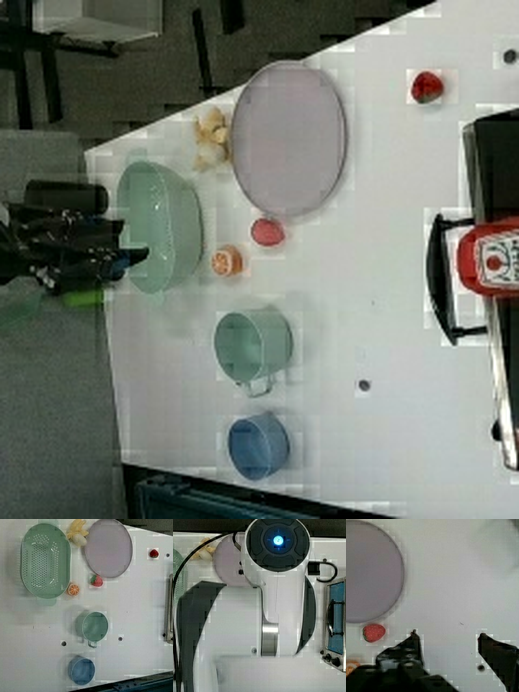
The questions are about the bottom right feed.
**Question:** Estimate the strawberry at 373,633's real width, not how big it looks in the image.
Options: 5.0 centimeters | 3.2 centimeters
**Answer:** 5.0 centimeters

